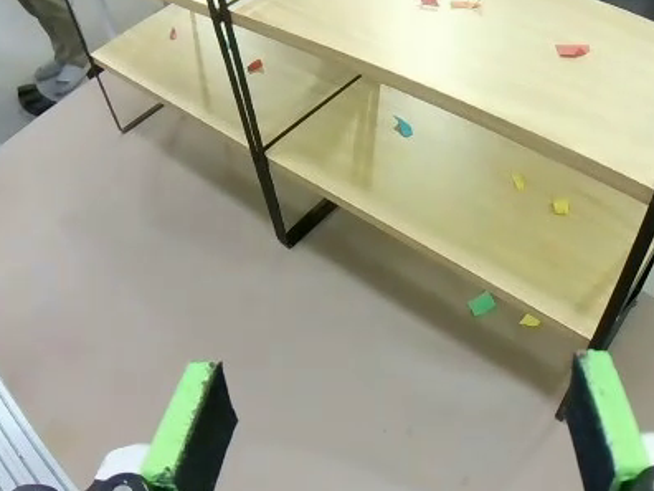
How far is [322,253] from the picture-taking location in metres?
0.751

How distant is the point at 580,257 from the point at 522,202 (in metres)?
0.082

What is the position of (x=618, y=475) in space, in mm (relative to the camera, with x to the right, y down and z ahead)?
(50, 41, 91)

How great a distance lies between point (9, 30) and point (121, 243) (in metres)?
3.132

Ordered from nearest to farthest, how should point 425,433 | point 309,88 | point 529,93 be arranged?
point 529,93
point 425,433
point 309,88

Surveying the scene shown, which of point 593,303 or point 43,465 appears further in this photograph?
point 43,465

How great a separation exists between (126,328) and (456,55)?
1.712ft

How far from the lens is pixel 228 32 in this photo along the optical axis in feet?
1.723

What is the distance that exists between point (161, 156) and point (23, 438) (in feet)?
1.592

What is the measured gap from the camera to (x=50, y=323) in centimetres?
74.1

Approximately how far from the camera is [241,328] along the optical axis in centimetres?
69.8

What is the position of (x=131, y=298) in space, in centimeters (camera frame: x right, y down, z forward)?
(-25.4, 6.9, 74.7)

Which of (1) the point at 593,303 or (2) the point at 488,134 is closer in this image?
(1) the point at 593,303

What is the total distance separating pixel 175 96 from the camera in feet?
2.411

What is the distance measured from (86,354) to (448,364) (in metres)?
0.439

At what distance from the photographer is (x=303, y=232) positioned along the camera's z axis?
30.43 inches

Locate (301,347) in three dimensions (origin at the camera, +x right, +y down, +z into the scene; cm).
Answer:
(-3.0, 11.6, 67.1)

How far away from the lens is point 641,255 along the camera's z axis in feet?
1.150

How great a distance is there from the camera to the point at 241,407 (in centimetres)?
63.5

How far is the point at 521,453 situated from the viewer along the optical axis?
55.4 cm

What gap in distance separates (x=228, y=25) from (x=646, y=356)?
0.557 meters

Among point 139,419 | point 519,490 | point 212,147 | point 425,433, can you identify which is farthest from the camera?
point 212,147

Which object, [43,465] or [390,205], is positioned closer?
[390,205]
